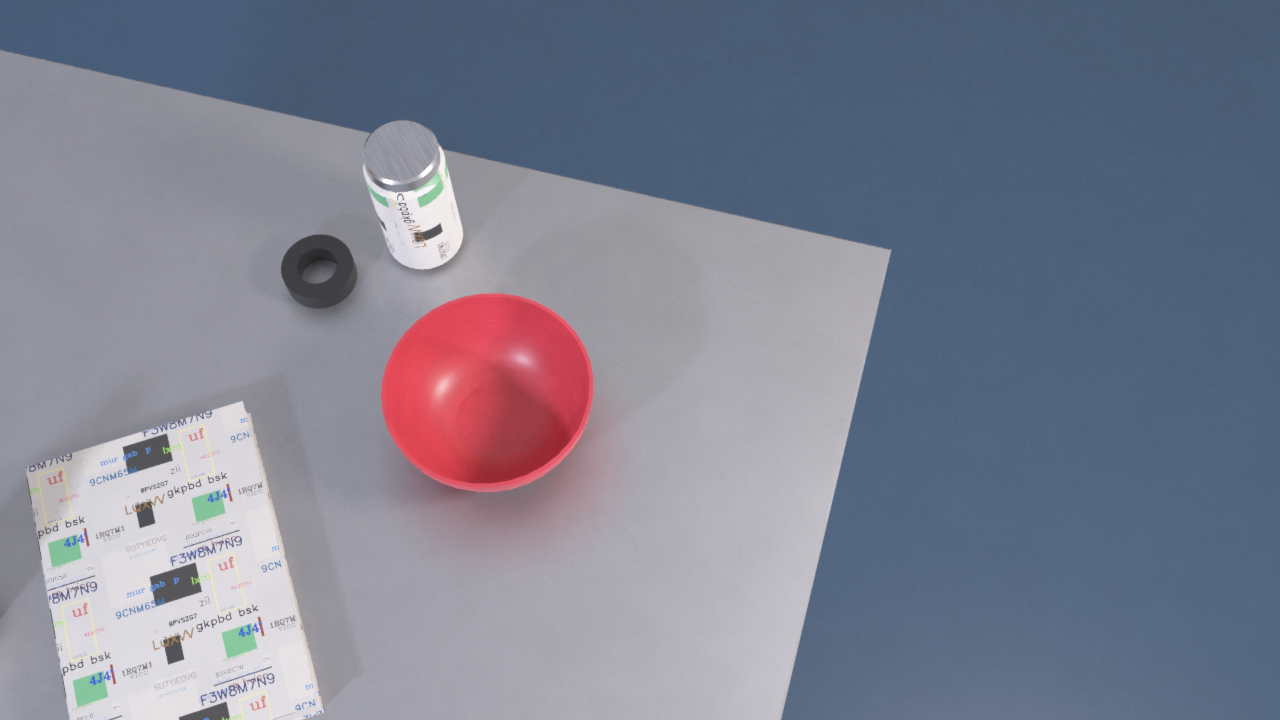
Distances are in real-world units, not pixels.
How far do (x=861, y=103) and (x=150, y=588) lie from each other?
1.533 m

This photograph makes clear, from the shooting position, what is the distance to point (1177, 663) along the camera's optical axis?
6.624ft

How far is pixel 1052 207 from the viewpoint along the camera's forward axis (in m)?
2.308

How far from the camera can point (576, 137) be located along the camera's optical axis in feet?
7.797

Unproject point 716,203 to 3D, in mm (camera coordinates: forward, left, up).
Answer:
(2323, -113, 231)

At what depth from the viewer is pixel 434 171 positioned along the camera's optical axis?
3.837 feet

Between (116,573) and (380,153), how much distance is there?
1.191 ft

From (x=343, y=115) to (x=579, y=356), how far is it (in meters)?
1.337

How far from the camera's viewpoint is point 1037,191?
2320mm

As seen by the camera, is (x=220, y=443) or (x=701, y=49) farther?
(x=701, y=49)

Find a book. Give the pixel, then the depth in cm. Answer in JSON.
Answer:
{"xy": [171, 577], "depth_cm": 114.6}

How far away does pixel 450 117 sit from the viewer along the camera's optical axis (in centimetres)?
239.6

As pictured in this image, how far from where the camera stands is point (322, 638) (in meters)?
1.149

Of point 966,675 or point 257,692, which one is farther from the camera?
point 966,675

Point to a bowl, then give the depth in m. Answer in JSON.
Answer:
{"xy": [487, 392], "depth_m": 1.225}

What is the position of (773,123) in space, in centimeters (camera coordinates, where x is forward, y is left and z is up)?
(238.0, -20.2, 35.8)

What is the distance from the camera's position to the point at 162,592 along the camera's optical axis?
1141 mm

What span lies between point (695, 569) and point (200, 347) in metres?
0.433

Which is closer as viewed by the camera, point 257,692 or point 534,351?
point 257,692
